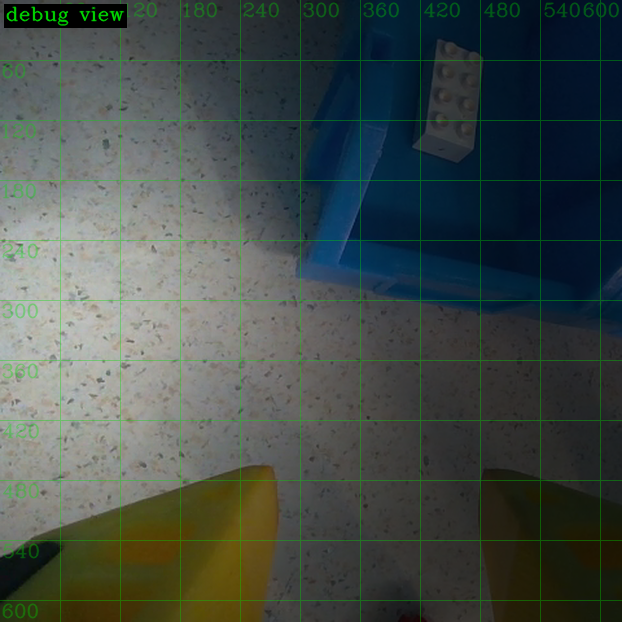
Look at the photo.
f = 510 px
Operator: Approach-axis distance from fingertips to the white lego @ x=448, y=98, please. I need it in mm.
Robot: 247 millimeters.
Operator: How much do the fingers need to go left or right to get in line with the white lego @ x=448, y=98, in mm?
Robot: Right: 39 millimeters.
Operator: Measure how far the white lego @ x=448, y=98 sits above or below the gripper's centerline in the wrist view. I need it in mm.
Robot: Up: 50 millimeters.
